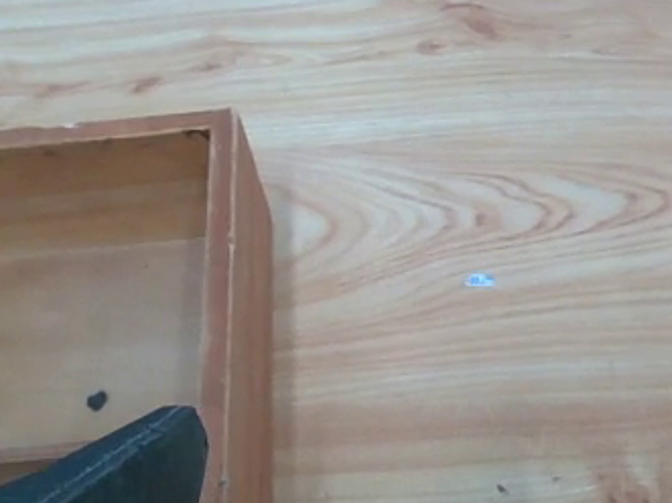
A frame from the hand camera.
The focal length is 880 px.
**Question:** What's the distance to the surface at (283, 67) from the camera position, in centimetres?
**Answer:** 30.5

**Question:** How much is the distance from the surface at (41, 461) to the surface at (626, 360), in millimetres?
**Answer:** 145

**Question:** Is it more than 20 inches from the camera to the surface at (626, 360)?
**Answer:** no

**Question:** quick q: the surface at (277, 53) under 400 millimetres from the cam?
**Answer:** yes

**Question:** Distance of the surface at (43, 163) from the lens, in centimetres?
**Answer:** 23.8

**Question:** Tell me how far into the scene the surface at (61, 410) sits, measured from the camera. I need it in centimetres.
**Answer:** 23.9

